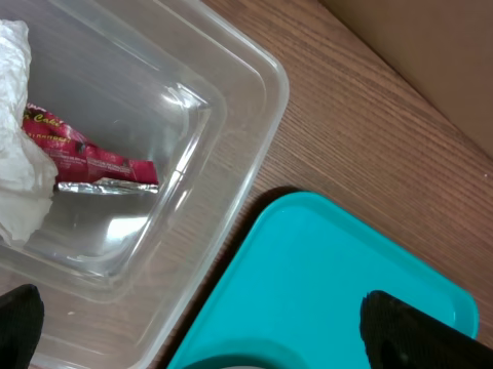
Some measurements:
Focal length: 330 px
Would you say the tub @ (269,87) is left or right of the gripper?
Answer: right
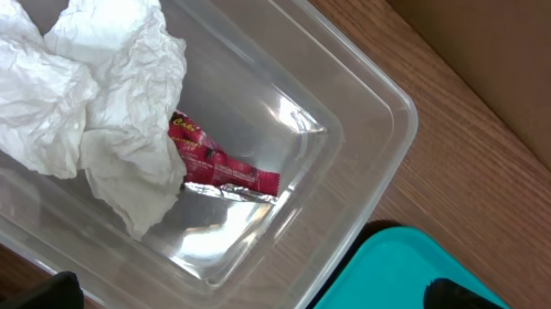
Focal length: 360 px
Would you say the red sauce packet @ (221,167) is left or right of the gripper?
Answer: left
